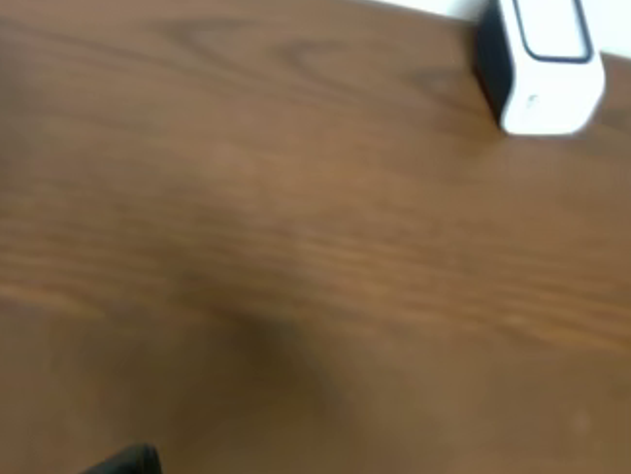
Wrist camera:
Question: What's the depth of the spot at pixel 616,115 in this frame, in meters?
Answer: about 0.576 m

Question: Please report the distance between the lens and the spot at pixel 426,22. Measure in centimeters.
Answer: about 59.8 cm

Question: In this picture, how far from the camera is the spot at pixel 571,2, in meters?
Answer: about 0.516 m

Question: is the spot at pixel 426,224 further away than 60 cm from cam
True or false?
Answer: false

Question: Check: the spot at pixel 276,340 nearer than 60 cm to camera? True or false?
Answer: true

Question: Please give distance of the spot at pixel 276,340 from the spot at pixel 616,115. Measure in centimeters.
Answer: about 40.9 cm

